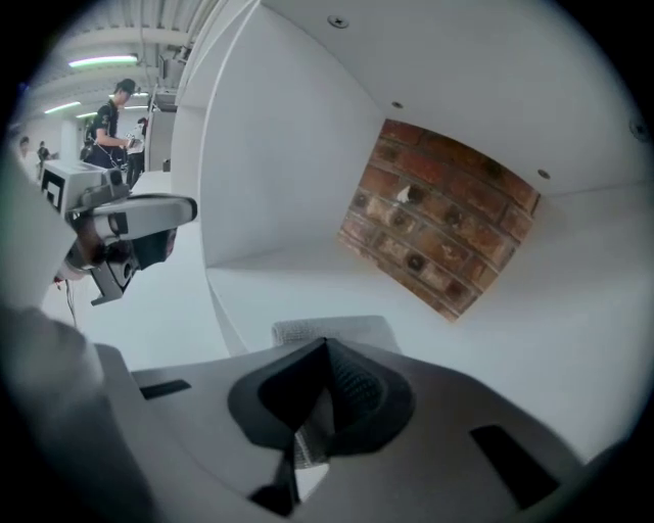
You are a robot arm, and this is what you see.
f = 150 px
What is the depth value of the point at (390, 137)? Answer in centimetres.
25.1 cm
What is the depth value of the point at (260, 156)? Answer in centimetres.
10.9 cm
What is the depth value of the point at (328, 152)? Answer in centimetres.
15.7 cm
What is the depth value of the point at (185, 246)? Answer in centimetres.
47.0 cm
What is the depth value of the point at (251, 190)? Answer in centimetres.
12.3 cm
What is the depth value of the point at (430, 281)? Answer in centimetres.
28.4 cm
